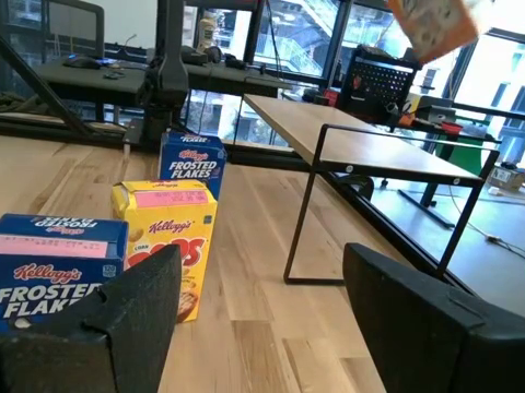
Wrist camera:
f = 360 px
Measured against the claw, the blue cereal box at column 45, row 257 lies left.
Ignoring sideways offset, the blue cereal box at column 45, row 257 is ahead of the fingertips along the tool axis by 2.4 inches.
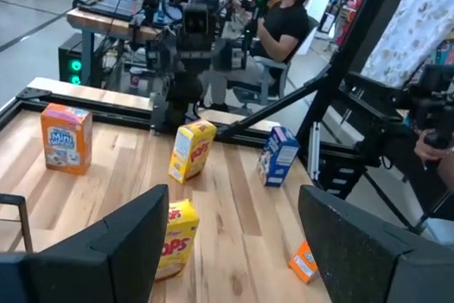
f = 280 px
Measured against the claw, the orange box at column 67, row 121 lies left.
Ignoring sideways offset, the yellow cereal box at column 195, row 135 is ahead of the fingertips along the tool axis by 16.3 inches.
